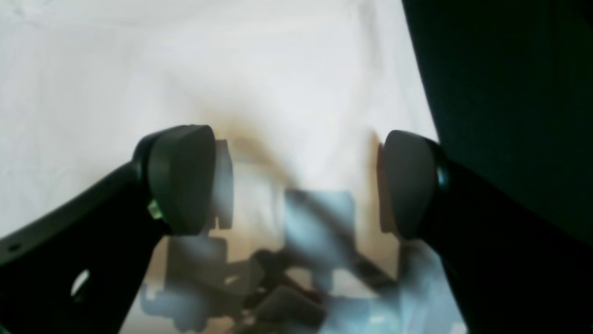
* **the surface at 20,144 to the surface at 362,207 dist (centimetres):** 18.9
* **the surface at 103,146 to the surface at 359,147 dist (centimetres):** 14.0
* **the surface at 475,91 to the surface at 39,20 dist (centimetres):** 24.5
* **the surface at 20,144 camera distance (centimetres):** 13.5
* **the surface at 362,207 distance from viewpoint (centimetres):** 14.0
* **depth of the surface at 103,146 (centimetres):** 13.6
